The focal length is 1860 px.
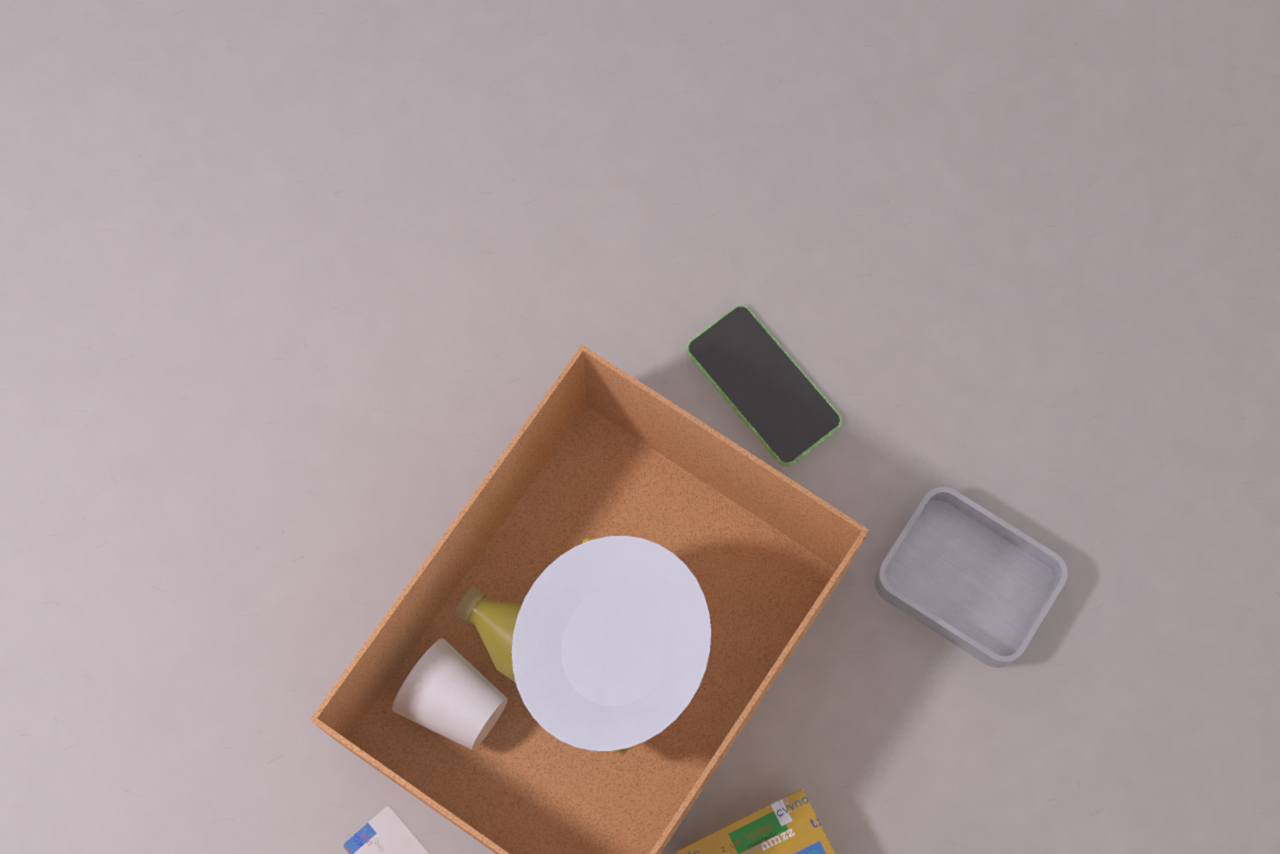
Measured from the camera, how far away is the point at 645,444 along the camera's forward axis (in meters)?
1.790

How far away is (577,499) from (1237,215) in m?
0.723

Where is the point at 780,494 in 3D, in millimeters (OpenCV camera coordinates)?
(125, 60, 1652)

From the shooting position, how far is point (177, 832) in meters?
1.687

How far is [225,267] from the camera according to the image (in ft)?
6.044

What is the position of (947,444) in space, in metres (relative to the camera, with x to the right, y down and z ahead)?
(0.297, 0.017, 1.795)

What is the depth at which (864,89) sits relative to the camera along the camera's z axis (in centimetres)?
190.1

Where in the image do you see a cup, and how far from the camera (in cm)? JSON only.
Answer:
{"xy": [450, 697], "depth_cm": 164.7}

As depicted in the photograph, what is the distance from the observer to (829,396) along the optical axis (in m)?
1.808

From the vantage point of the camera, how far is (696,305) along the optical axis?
1833mm

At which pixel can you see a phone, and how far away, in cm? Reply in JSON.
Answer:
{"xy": [763, 385], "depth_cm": 180.2}

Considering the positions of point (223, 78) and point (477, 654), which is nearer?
point (477, 654)

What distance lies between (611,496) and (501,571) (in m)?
0.127

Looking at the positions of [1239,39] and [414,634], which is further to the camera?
[1239,39]

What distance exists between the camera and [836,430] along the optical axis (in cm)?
179.5

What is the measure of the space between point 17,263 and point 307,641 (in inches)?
19.16

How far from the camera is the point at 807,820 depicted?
163.2 centimetres

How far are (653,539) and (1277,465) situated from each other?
0.607 m
